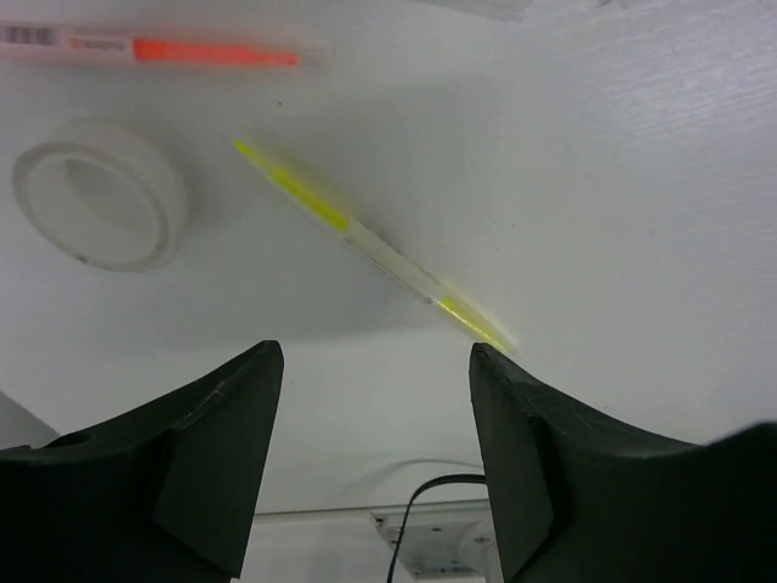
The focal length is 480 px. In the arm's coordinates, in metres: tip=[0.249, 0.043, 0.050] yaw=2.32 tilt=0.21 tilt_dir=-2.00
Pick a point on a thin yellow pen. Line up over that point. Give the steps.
Thin yellow pen: at (364, 247)
Going straight down, the gripper lands at: (387, 263)
Error right in the picture: about -0.008 m
Error up in the picture: about 0.007 m
Picture right, in the arm's axes = (cos(yaw), sin(yaw)) = (cos(2.32), sin(2.32)) = (-0.681, 0.732)
Picture up, in the arm's axes = (-sin(yaw), cos(yaw)) = (-0.732, -0.681)
Move = error right * picture right + error up * picture up = -0.008 * (-0.681, 0.732) + 0.007 * (-0.732, -0.681) = (0.000, -0.011) m
Goal = tip + move = (0.249, 0.043) + (0.000, -0.011) = (0.249, 0.032) m
Length of the move = sqrt(0.000^2 + (-0.011)^2) = 0.011 m
Lined up before moving (within 0.02 m)? 0.011 < 0.02, so yes
